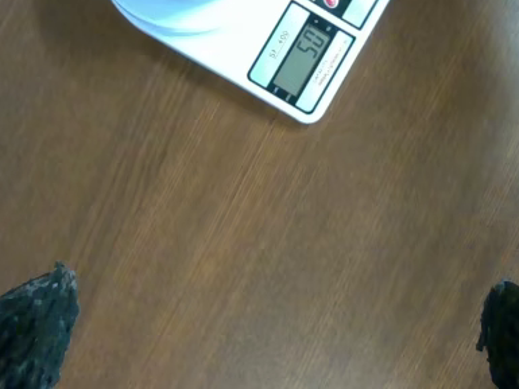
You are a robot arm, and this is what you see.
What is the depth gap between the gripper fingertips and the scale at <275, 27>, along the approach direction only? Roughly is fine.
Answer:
26 centimeters
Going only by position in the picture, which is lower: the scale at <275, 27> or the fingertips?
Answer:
the fingertips
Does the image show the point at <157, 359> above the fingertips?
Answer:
no
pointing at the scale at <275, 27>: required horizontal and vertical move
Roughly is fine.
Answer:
left 1 centimeter, up 1 centimeter
